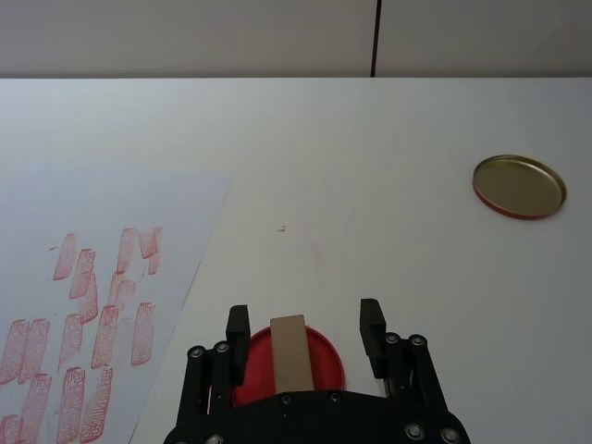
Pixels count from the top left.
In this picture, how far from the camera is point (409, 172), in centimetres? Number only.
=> 31.4
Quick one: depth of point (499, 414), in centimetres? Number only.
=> 19.6
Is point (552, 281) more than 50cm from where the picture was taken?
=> No
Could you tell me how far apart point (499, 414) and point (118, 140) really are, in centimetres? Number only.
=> 38.5
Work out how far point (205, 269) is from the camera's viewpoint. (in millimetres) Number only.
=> 269
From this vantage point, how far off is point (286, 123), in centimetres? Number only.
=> 36.3
